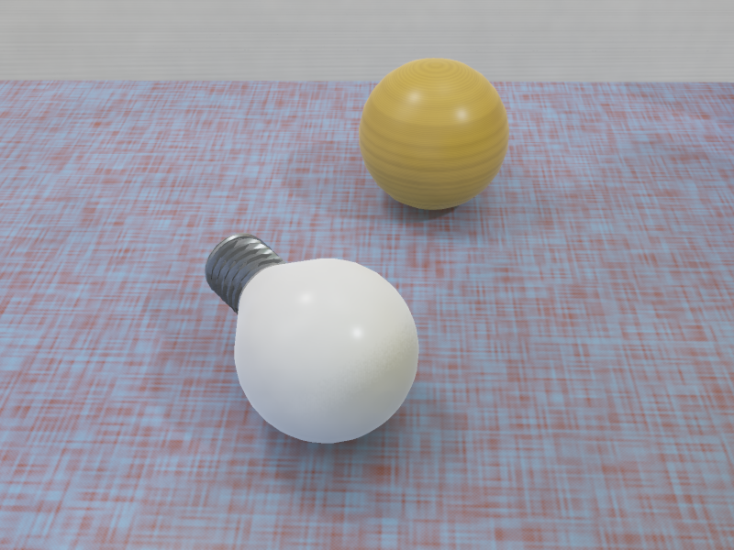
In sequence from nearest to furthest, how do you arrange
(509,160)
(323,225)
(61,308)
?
(61,308)
(323,225)
(509,160)

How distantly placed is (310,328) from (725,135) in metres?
0.295

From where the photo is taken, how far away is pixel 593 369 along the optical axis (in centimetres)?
31.1

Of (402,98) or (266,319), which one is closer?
(266,319)

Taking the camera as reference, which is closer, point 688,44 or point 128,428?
point 128,428

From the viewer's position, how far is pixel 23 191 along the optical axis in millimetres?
414

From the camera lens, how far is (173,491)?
27.1 centimetres

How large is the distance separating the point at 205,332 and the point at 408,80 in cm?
13.4

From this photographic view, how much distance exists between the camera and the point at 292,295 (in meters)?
0.257

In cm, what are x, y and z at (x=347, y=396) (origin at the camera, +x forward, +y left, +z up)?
(25.2, 0.6, -3.6)

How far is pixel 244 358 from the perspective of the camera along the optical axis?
261 millimetres

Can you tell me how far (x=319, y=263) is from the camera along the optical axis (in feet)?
0.879

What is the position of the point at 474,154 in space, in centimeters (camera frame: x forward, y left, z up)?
(35.5, -4.5, 5.0)

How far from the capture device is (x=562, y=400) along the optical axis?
0.299 m

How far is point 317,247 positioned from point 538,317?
10.0 cm

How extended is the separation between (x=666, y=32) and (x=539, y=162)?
42.5cm

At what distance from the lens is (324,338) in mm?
249
